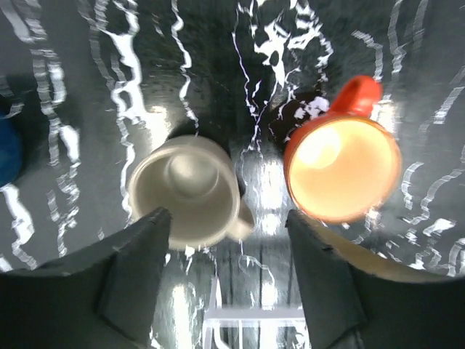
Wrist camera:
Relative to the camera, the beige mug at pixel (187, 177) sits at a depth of 0.219 m.
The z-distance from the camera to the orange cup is 0.173 m.
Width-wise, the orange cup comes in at 0.062 m.
